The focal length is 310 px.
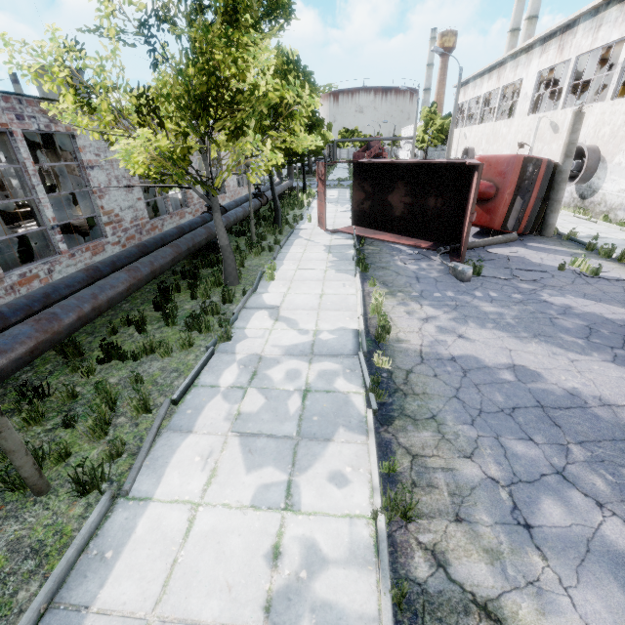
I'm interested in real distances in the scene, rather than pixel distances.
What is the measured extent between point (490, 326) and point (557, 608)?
5.17 metres

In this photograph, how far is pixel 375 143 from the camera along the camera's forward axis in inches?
2689

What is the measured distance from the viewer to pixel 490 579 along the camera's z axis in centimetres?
292

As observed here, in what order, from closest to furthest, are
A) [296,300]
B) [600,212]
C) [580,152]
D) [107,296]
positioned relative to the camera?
[107,296]
[296,300]
[600,212]
[580,152]

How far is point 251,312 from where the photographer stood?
7.90 metres

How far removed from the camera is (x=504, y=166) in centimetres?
1213

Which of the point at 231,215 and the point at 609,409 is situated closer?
the point at 609,409

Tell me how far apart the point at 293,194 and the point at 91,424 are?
2589 cm

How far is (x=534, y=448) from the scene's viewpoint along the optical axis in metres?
4.16

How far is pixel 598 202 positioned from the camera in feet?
53.5

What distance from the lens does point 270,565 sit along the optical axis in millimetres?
3068

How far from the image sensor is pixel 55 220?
8.80 m

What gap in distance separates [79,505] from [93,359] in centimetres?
337

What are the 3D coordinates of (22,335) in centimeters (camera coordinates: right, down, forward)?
(-442, 35, 477)

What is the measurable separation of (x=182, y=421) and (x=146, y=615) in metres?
2.31

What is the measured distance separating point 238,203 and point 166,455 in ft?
50.0

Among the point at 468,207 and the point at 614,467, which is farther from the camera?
the point at 468,207

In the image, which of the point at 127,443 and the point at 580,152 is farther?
the point at 580,152

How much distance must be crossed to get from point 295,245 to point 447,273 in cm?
632

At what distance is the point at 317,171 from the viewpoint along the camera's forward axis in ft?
49.0

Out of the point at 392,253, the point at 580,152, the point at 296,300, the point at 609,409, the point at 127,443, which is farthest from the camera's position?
the point at 580,152

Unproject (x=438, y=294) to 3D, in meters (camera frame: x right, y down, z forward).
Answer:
(3.47, -0.50, 8.58)

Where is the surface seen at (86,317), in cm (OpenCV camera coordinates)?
(-421, 10, 582)
